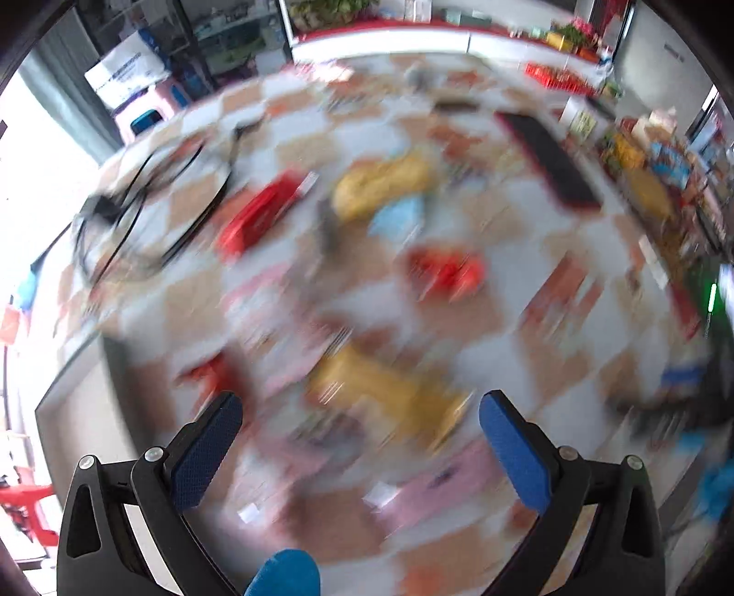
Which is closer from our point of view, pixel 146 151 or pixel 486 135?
pixel 486 135

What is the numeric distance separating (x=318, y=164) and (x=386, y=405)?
0.244 metres

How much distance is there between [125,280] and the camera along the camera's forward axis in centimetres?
26.3

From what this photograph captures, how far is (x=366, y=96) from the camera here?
11.97 inches

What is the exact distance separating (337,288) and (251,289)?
3.09 inches

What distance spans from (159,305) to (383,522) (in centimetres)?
29.3

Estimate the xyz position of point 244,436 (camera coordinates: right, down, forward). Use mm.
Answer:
(-95, 100, 200)

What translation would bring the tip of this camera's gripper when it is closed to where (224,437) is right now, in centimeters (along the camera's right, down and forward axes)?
(-4.9, 1.0, -4.4)

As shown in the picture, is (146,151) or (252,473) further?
(146,151)

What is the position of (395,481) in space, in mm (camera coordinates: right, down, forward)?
(24, 123, 179)

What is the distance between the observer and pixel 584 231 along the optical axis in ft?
0.705

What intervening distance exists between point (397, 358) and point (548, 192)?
0.238 meters

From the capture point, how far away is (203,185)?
0.287 metres

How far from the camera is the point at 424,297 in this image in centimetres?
21.6

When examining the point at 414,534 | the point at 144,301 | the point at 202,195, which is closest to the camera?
the point at 414,534

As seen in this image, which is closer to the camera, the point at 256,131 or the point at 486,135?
the point at 486,135

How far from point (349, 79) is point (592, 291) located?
431 millimetres

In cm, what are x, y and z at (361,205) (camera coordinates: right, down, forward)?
(0.0, -8.9, 22.5)

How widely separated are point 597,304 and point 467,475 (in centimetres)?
19.1

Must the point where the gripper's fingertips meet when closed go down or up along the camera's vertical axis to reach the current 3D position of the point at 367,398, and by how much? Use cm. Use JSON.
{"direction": "down", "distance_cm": 2.5}

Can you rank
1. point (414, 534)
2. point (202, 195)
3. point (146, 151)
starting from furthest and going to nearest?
point (146, 151)
point (202, 195)
point (414, 534)

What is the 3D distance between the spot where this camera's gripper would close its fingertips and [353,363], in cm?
7.5

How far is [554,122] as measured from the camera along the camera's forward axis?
0.865ft

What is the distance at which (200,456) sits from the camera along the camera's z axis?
6.8cm

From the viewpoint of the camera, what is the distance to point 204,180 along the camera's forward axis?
290 mm

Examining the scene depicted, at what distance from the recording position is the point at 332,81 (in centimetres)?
32.7

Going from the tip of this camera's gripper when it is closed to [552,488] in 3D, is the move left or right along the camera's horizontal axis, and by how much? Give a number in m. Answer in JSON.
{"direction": "right", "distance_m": 0.047}
